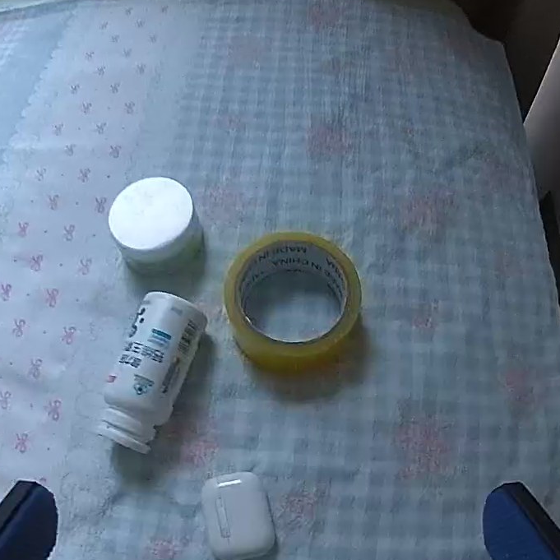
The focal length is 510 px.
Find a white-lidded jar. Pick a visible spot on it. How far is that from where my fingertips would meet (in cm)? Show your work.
Where the fingertips would meet: at (271, 485), depth ≈ 12.9 cm
White-lidded jar: at (154, 225), depth ≈ 36.2 cm
Forward = object depth − fingertip depth = 36.2 − 12.9 = 23.3 cm
Right of the fingertips ≈ -8.5 cm
Down from the fingertips ≈ -12.6 cm
Straight-line distance = √(forward² + right² + down²) = √(23.3² + (-8.5)² + (-12.6)²) = 27.8 cm
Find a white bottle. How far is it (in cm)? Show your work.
Location: (145, 381)
Edge pixels: (119, 443), (178, 297)
Apparent size = √((178 − 119)² + (443 − 297)²) = 157 px
Actual size ≈ 10.4 cm
Distance from the camera = focal length × actual size ÷ apparent size = 510 × 10.4 ÷ 157 = 33.8 cm
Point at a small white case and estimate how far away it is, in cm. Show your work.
Location: (236, 507)
Edge pixels: (205, 523), (270, 510)
Apparent size = √((270 − 205)² + (523 − 510)²) = 66 px
Actual size ≈ 4.3 cm
Distance from the camera = focal length × actual size ÷ apparent size = 510 × 4.3 ÷ 66 = 33.2 cm
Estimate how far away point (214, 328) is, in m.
0.373
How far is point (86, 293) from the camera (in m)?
0.388
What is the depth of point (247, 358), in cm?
35.9
